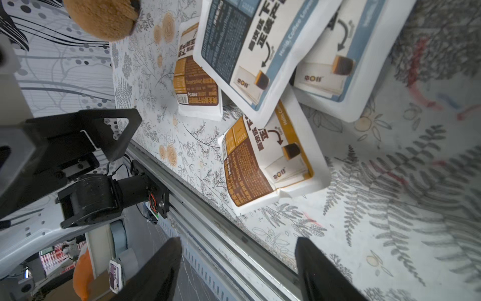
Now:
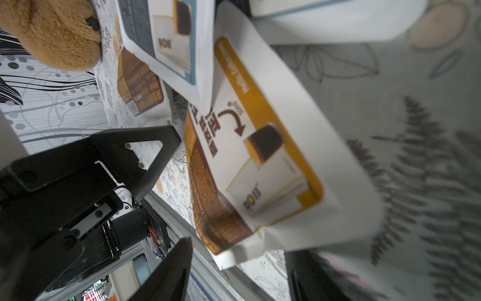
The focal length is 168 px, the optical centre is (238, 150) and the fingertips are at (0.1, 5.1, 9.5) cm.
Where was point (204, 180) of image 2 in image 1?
[248, 161]
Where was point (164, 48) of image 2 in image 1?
[241, 85]
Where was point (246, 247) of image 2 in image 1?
[266, 199]
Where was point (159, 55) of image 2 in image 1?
[233, 85]
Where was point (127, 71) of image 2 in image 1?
[189, 74]
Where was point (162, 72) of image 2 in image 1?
[232, 94]
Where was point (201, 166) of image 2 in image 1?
[247, 153]
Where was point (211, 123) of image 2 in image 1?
[262, 133]
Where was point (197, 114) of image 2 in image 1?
[252, 125]
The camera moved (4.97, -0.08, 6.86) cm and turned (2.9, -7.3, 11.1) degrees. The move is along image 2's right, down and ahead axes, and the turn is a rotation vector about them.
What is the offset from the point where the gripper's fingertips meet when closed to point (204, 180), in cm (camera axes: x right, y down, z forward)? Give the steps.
Same point in image 1: (248, 161)
Lens distortion: small
With the camera's turn undone = (248, 161) rotated by (-2.9, 7.3, -11.1) degrees = (273, 166)
Disparity in x = 273 - 204 = 69 px
Pixels from centre = 273 - 238 = 35 px
Depth = (focal length * move right - pixels from centre * move ahead) / disparity = (168 * 4.97 - 35 * 6.86) / 69 = (834.96 - 240.1) / 69 = 594.86 / 69 = 8.6 cm
Right of the camera = (x - centre x) * depth / focal length = (204 - 238) * 8.6 / 168 = -1.7 cm
Down from the camera = (y - centre y) * depth / focal length = (180 - 150) * 8.6 / 168 = 1.5 cm
From the fingertips = (right, down, depth) - fingertips = (-1.7, 1.5, 8.6) - (0.1, 5.1, 9.5) = (-1.8, -3.6, -0.9) cm
Between the fingers? no
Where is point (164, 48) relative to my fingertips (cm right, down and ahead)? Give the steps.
Same point in image 1: (241, 85)
Lens distortion: small
With the camera's turn undone = (241, 85) rotated by (-2.9, 7.3, -11.1) degrees = (251, 93)
Disparity in x = 251 - 164 = 87 px
Pixels from centre = 251 - 238 = 13 px
Depth = (focal length * move right - pixels from centre * move ahead) / disparity = (168 * 4.97 - 13 * 6.86) / 87 = (834.96 - 89.18) / 87 = 745.78 / 87 = 8.6 cm
Right of the camera: about -3.7 cm
Down from the camera: about -4.8 cm
From the fingertips = (right, down, depth) - fingertips = (-3.7, -4.8, 8.6) - (0.1, 5.1, 9.5) = (-3.8, -9.9, -0.9) cm
Between the fingers? no
